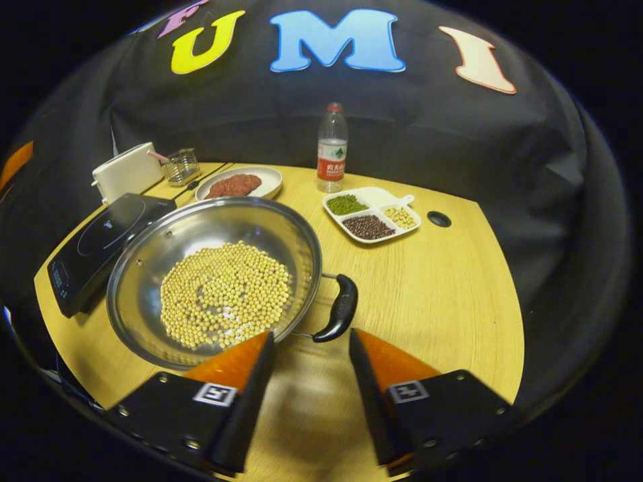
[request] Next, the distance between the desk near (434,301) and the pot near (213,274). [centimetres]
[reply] ~29.5 centimetres
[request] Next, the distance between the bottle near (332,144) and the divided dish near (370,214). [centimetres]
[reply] ~17.4 centimetres
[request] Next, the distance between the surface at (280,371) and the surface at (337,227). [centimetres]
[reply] ~26.6 centimetres
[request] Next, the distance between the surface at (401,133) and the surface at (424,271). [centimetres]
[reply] ~36.4 centimetres
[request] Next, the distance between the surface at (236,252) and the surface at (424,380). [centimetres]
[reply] ~27.9 centimetres
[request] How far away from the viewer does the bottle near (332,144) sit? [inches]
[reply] ~15.1 inches
